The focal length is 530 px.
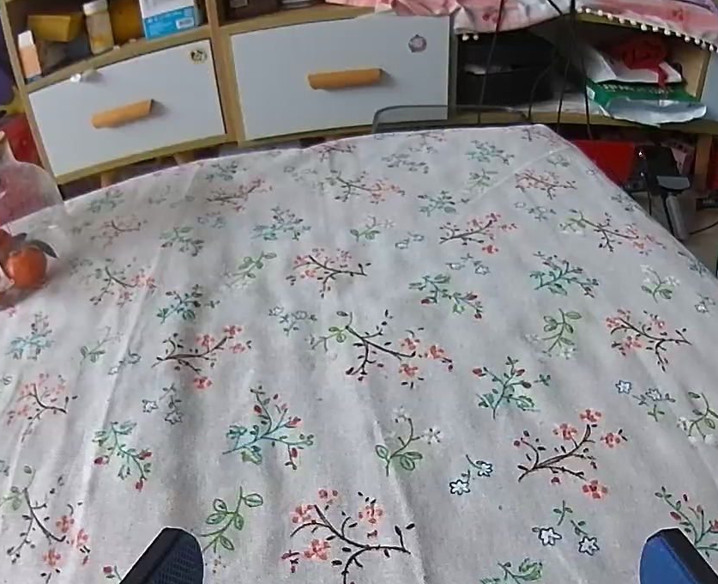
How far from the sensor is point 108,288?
14.38 inches

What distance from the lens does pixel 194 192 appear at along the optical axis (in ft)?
1.533

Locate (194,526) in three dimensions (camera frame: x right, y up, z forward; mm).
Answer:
(-78, -102, 214)

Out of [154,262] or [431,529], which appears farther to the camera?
[154,262]

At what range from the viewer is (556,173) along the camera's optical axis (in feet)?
1.484

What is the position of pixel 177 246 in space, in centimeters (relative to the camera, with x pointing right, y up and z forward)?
(-14.3, 3.9, 39.8)

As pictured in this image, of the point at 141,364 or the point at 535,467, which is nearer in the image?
the point at 535,467

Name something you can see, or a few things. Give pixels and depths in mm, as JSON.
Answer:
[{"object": "flowered tablecloth", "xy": [399, 362], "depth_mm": 285}]

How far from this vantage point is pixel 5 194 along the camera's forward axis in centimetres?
35.4

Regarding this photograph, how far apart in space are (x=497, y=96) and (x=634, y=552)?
0.859m

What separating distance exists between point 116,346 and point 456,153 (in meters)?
0.347

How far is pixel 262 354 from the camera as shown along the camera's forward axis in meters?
0.301

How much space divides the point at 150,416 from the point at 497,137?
0.426 metres

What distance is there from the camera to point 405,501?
21.7cm

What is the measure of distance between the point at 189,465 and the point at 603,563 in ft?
0.650

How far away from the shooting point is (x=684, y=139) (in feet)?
3.263

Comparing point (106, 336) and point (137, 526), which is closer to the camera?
point (137, 526)

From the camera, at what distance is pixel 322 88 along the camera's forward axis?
33.59 inches
